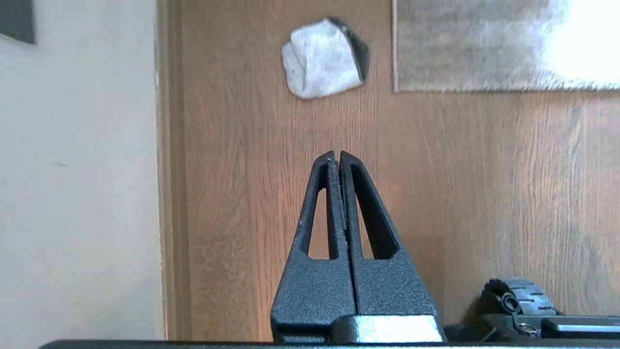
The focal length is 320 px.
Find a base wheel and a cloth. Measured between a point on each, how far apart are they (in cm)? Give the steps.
Base wheel: pixel (518, 296), depth ≈ 50.2 cm
Cloth: pixel (321, 61), depth ≈ 55.2 cm
Offset across the image ≈ 50.1 cm
Depth offset = 55.2 - 50.2 = 5.0 cm
Distance = √(offset across the image² + depth offset²) = √(50.1² + 5.0²) = 50.3 cm
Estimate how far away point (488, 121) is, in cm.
59.6
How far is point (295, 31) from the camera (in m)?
0.55
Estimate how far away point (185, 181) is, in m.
0.60
